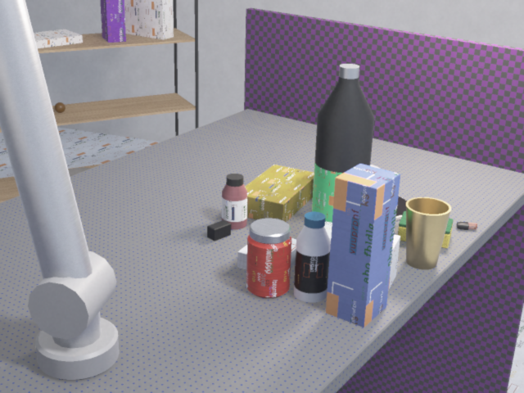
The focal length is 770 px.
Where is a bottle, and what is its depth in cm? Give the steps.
Location: (234, 201)
Opposite edges: (234, 173), (234, 229)
Apparent span = 229 - 173 = 56 px
Actual span ≈ 9.8 cm
Depth = focal length · actual span / apparent span = 770 · 9.8 / 56 = 134.8 cm
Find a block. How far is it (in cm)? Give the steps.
Location: (219, 230)
Opposite edges: (207, 234), (230, 226)
Apparent span = √((230 - 207)² + (234 - 226)²) = 24 px
Actual span ≈ 4.2 cm
Depth = focal length · actual span / apparent span = 770 · 4.2 / 24 = 134.8 cm
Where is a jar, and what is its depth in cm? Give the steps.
Location: (268, 258)
Opposite edges: (267, 298), (270, 219)
Apparent span = √((270 - 267)² + (298 - 219)²) = 79 px
Actual span ≈ 11.6 cm
Depth = focal length · actual span / apparent span = 770 · 11.6 / 79 = 113.1 cm
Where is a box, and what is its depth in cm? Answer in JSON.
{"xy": [279, 193], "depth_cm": 138.5}
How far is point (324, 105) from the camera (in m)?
1.176
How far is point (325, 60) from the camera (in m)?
1.823
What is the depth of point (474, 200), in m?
1.489
